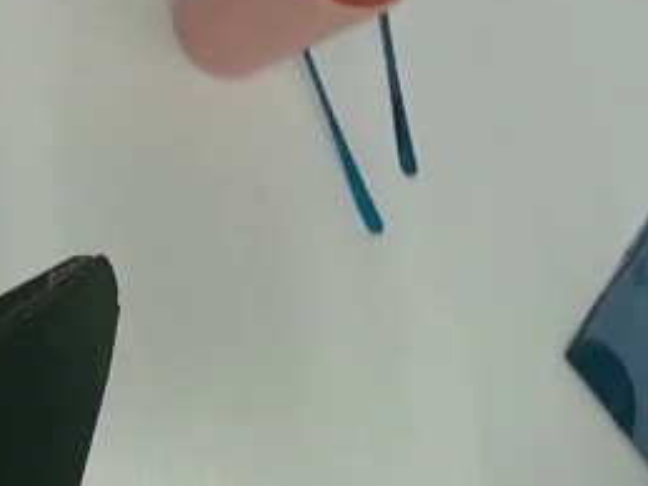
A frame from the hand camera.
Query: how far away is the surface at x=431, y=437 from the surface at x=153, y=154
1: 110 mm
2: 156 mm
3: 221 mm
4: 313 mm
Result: 3
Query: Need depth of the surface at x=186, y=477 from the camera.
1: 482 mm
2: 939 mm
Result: 1
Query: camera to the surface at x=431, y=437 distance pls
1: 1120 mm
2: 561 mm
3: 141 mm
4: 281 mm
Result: 2
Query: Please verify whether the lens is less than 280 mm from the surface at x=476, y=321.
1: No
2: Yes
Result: 1
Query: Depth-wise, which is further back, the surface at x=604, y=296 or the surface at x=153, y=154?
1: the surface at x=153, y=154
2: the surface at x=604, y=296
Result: 2
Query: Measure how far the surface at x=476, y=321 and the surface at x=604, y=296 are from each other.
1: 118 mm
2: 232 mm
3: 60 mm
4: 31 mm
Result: 1
